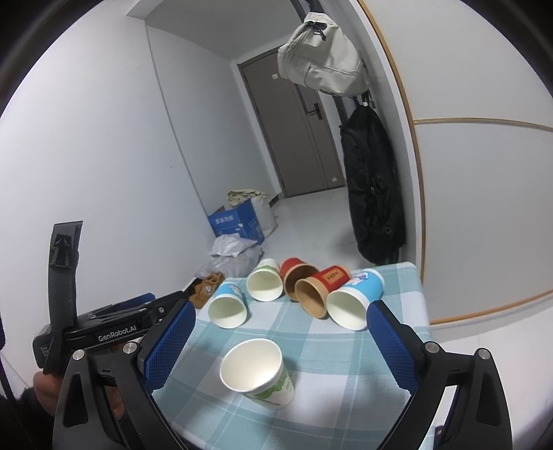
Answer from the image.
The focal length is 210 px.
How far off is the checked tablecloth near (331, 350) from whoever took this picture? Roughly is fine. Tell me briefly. It's roughly 27 cm from the lens.
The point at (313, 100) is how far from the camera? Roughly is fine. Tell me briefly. 217 cm from the camera.
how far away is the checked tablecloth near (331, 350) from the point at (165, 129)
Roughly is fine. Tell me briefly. About 167 cm apart.
